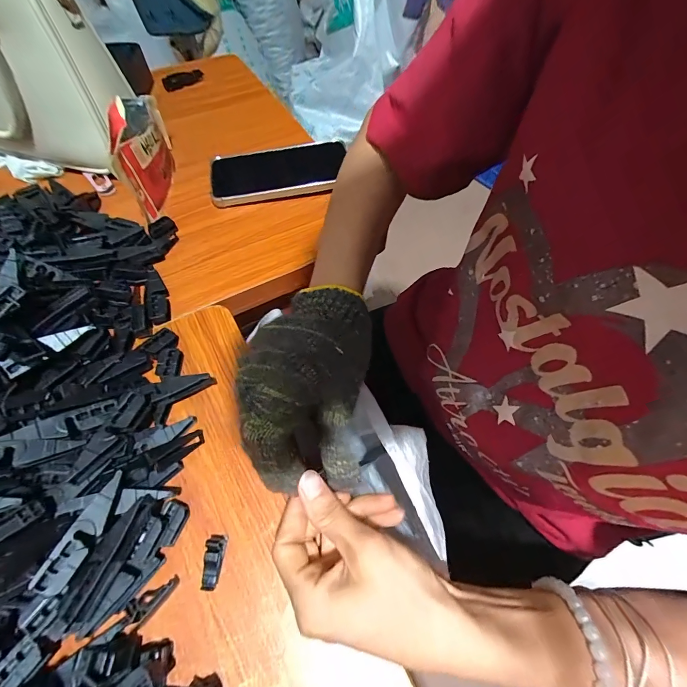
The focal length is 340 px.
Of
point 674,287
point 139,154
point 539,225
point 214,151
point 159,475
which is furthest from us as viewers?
point 214,151

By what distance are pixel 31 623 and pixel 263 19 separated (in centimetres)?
199.8

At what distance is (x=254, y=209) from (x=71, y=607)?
1.224ft

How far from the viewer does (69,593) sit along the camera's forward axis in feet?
0.634

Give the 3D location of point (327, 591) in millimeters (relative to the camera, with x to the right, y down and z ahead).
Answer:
(-8, 126, 175)

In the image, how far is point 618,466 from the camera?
17.8 centimetres

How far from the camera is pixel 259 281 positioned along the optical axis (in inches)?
13.78

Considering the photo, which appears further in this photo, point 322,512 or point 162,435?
point 162,435

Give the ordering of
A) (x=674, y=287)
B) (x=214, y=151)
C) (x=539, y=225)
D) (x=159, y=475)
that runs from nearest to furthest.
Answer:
(x=674, y=287), (x=539, y=225), (x=159, y=475), (x=214, y=151)

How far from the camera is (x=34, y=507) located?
0.206 meters

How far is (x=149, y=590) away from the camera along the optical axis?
8.76 inches

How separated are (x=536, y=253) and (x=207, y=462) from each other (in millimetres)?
263

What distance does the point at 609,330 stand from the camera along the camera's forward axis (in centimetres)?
17.5

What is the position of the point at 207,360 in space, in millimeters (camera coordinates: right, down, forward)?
(-121, 15, 305)

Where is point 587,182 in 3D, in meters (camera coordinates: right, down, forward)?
(0.119, -0.078, 0.167)

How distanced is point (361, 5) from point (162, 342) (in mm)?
871

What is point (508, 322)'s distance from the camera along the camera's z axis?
23.4cm

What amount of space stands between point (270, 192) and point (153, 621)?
39.3 cm

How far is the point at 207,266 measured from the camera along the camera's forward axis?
359mm

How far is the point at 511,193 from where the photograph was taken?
8.22 inches

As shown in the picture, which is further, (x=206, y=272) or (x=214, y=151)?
(x=214, y=151)

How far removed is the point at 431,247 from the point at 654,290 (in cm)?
67.0

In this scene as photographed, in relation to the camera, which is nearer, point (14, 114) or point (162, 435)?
point (162, 435)
